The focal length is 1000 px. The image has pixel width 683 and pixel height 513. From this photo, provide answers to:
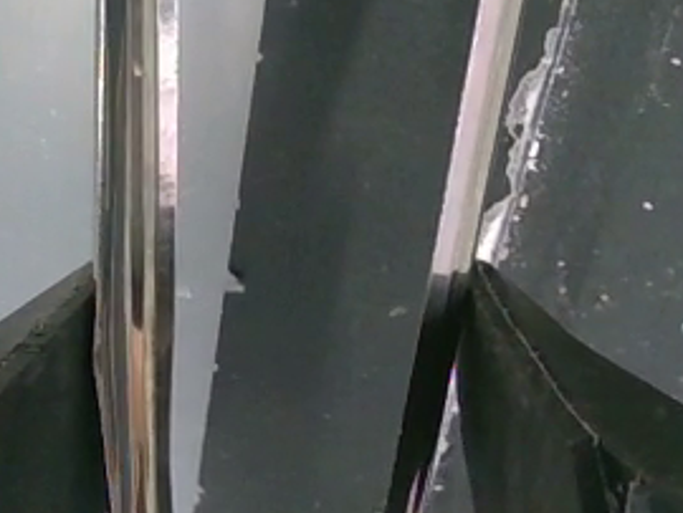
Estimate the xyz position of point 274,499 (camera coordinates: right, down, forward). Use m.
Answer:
(-0.016, 0.057, 0.241)

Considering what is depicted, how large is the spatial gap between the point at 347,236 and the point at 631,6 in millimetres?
71

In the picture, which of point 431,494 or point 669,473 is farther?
point 431,494

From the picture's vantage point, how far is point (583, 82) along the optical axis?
0.19 m

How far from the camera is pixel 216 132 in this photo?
0.19 meters

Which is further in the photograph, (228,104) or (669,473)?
(228,104)

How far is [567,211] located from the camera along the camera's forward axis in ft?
0.68

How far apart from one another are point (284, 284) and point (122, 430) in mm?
71

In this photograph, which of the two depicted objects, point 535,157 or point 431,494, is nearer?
point 535,157

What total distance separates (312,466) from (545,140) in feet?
0.31

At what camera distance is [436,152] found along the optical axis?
0.20m

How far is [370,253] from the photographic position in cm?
20.7

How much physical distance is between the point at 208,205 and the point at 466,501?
101 mm

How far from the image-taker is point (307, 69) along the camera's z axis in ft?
0.61

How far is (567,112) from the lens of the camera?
0.19 m

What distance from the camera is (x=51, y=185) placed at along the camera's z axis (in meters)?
0.20

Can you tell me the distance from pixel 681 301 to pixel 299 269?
8.4 cm

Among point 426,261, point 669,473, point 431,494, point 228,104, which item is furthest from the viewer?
point 431,494

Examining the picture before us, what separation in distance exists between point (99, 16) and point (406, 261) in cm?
7.9

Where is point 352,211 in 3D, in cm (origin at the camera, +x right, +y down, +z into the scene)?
(0.2, -0.9, 20.1)

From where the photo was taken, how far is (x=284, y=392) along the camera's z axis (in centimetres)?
22.4

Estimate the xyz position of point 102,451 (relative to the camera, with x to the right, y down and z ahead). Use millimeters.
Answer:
(-31, 25, 133)

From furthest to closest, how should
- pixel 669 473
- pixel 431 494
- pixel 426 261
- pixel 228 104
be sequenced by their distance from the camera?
pixel 431 494 → pixel 426 261 → pixel 228 104 → pixel 669 473
